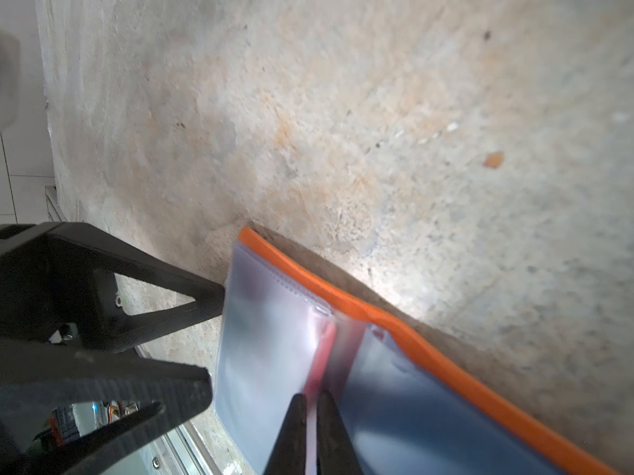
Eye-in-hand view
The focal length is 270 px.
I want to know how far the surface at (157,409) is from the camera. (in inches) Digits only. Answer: 3.2
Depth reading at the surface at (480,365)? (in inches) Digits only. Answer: 2.7
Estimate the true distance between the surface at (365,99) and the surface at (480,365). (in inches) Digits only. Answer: 3.0
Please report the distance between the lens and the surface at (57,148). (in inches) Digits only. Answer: 13.6
